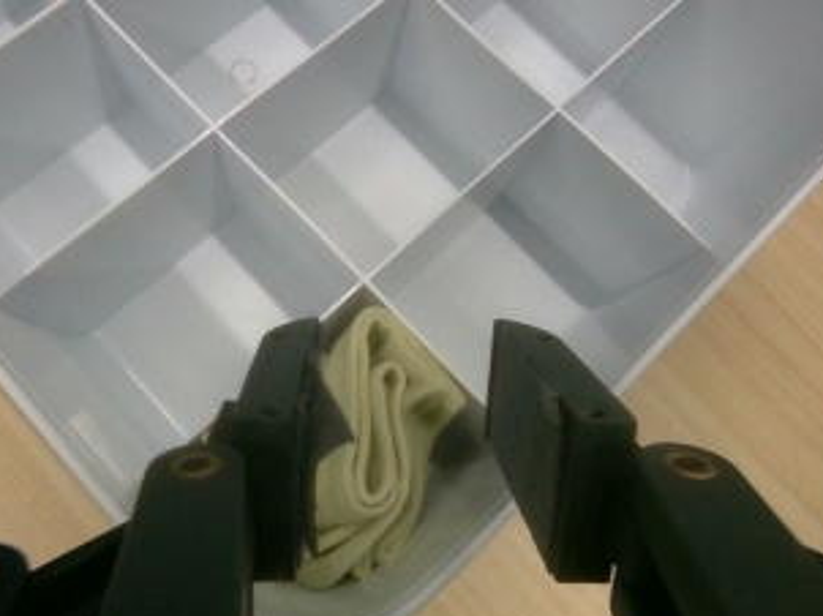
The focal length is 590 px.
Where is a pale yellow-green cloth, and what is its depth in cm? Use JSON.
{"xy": [396, 393], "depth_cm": 14.6}
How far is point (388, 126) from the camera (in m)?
0.227
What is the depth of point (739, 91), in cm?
20.0
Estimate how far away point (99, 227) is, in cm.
16.3
